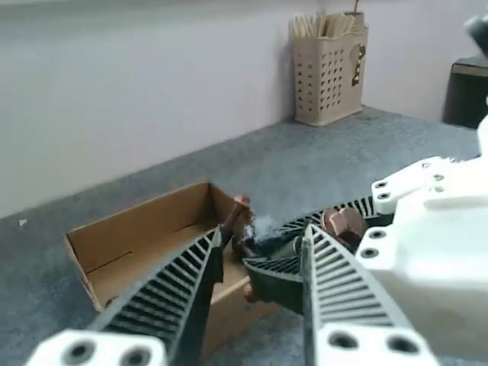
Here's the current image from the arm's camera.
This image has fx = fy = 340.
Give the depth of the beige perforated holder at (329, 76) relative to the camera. 72.0 cm.
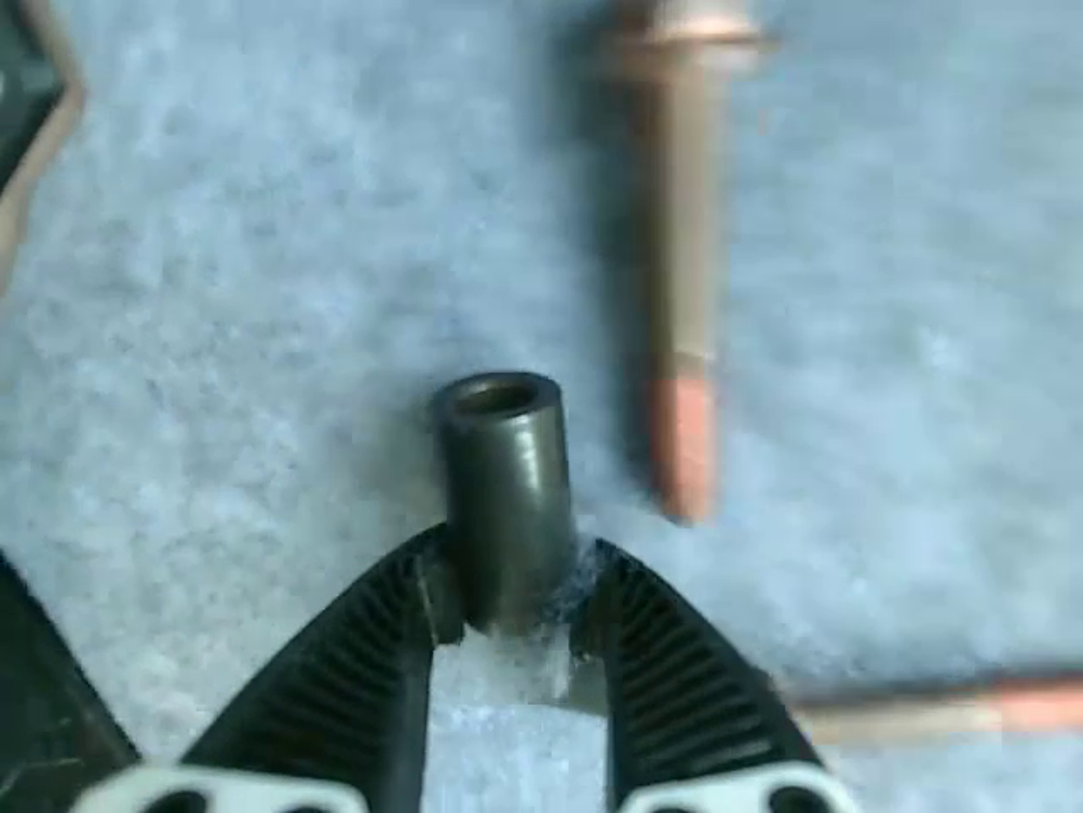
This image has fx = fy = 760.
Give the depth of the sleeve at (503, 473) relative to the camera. 9.9 cm.
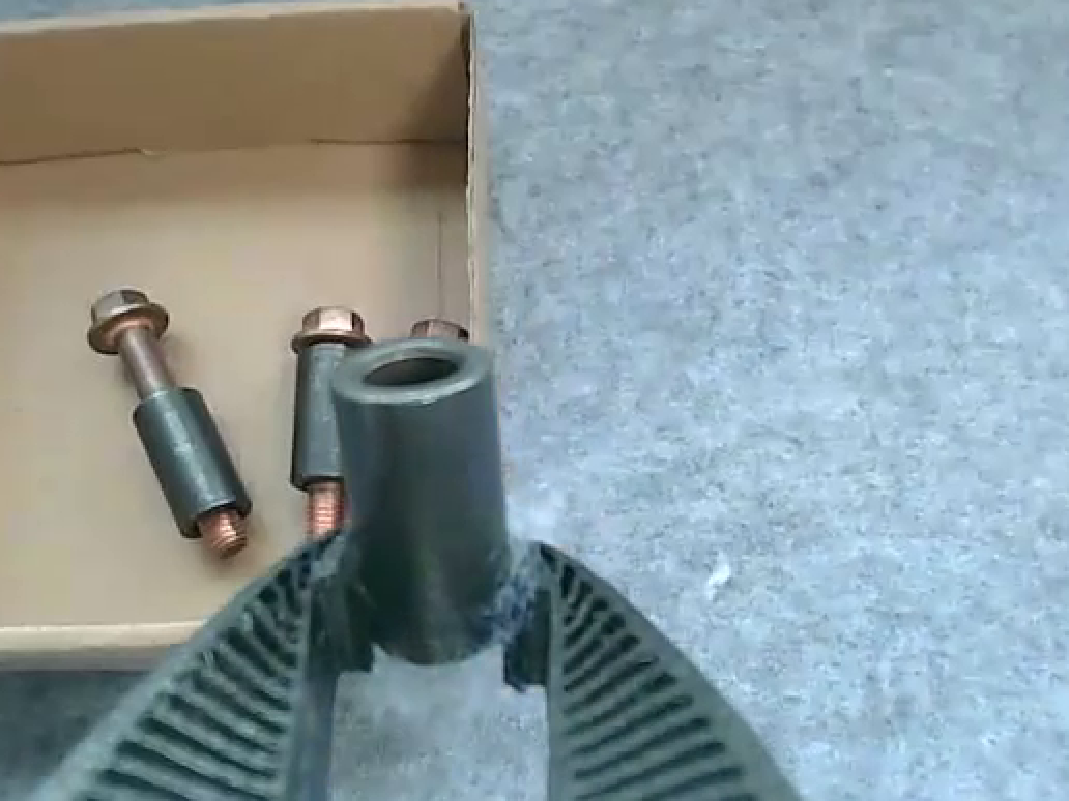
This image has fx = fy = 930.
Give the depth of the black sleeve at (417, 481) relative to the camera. 10.1 cm.
